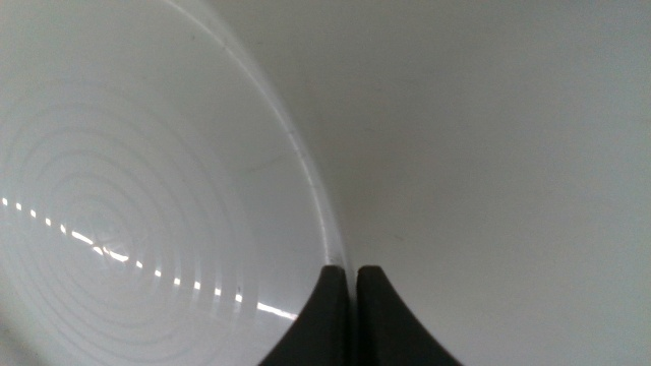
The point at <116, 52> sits 13 centimetres from the camera.
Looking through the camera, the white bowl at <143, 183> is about 14 centimetres away.
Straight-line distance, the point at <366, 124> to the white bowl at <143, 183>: 9 centimetres.
